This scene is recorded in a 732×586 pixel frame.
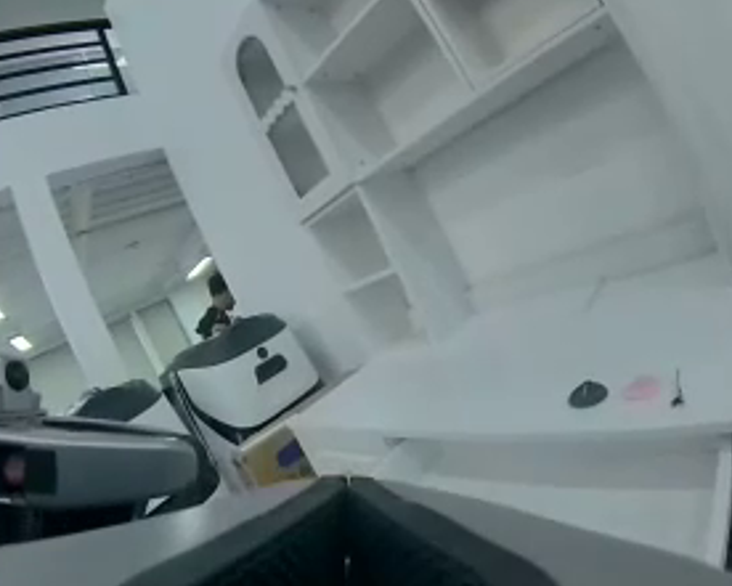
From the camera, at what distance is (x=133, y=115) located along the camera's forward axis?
225.8cm

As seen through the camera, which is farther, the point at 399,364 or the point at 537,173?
the point at 399,364

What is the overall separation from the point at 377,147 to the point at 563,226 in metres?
0.562

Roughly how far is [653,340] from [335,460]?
0.742m

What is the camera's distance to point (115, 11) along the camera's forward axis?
7.339ft

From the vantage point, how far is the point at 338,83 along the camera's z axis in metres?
1.092

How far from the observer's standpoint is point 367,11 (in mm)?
806

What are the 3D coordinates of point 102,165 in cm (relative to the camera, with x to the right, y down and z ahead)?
(-164.3, -78.8, 213.0)

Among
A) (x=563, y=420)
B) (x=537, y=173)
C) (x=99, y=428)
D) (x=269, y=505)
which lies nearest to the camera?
(x=269, y=505)

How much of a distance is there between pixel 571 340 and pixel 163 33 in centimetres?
248.7

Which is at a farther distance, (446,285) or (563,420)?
(446,285)

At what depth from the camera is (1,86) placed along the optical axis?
1938 millimetres

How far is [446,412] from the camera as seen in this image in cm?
70.3

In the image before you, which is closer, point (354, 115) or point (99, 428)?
point (99, 428)

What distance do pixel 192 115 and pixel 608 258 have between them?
81.61 inches

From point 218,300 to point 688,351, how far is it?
2.638 m

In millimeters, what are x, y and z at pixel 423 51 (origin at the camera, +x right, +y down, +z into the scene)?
(163, -668, 998)

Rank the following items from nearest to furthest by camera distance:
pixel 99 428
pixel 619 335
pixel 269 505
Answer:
pixel 269 505
pixel 99 428
pixel 619 335

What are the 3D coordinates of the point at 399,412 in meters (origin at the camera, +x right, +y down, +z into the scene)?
(0.069, 0.246, 0.806)

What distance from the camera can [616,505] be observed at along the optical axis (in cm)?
46.1

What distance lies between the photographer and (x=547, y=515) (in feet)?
1.682

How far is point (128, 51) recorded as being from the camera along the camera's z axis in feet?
7.431

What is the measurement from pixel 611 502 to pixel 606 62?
2.812 ft
